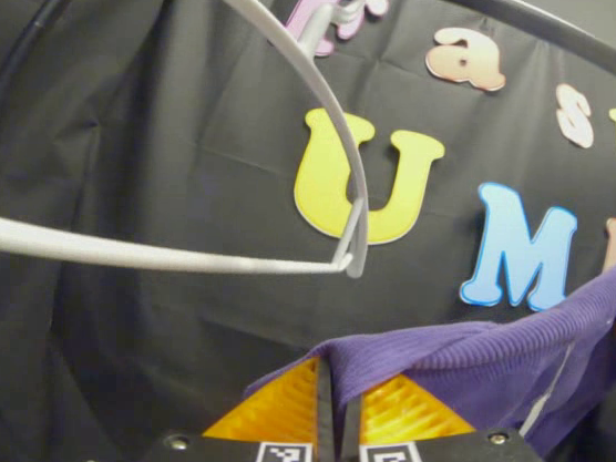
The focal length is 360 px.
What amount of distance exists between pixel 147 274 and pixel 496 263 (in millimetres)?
750

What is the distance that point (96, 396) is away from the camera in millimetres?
679

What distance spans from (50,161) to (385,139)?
0.761 m

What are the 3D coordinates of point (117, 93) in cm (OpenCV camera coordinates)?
(-47.1, -35.4, 70.9)

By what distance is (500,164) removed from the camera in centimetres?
78.3

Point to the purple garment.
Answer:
(506, 365)

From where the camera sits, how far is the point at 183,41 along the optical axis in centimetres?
71.7

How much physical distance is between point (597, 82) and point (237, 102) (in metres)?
1.234

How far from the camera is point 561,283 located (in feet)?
2.427

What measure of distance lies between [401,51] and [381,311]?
75.8 cm

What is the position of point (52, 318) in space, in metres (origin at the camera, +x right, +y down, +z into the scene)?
(-0.604, 0.266, 0.659)

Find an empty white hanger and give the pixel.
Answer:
[63,104]

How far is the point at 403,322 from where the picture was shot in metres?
0.712

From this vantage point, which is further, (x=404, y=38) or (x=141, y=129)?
(x=404, y=38)

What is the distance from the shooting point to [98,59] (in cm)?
61.7

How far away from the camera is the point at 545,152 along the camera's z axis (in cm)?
79.5

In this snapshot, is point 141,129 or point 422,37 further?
point 422,37

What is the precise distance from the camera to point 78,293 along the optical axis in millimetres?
664

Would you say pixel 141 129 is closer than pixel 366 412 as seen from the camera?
No
